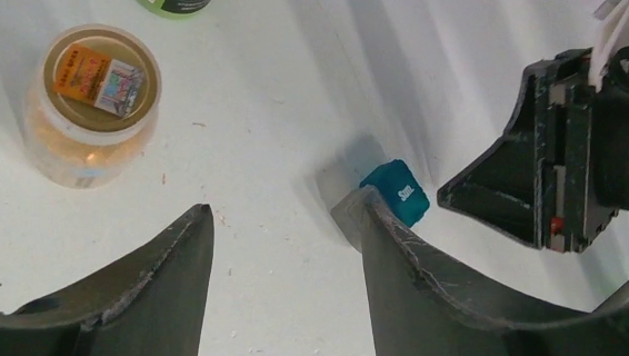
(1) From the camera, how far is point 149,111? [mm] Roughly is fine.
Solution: About 163 millimetres.
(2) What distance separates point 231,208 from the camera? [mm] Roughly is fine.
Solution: About 272 millimetres.
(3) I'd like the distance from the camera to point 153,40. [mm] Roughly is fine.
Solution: About 262 millimetres.
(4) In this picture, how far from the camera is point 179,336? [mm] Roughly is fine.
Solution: About 106 millimetres.
